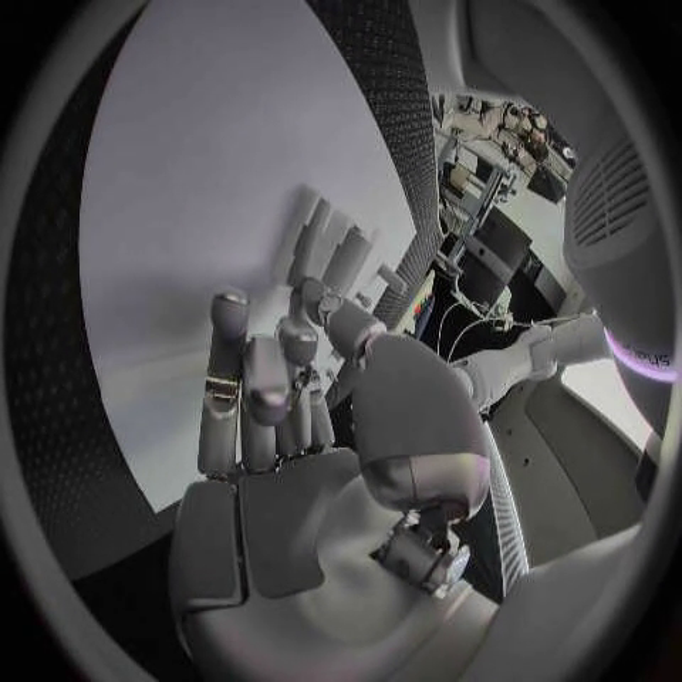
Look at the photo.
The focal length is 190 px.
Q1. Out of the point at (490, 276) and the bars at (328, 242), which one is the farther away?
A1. point at (490, 276)

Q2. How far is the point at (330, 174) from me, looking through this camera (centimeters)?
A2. 11.1

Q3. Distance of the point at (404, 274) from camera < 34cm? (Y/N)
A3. N

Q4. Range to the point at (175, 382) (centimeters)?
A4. 10.1

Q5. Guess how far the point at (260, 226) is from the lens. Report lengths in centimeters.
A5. 9.8

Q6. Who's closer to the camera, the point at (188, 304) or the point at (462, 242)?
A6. point at (188, 304)

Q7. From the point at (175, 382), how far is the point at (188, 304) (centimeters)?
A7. 5.1

